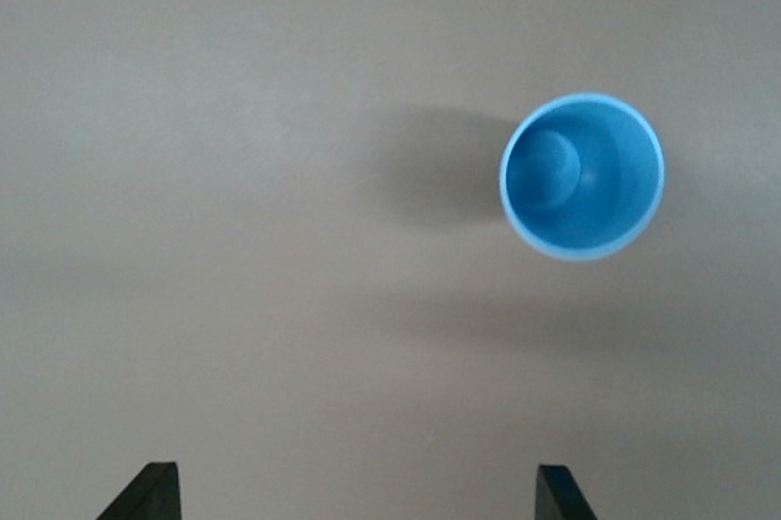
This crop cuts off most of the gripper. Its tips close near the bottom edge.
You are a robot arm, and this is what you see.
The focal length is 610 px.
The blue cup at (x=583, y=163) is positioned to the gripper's right.
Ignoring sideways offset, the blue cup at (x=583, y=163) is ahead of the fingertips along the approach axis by 0.243 m.
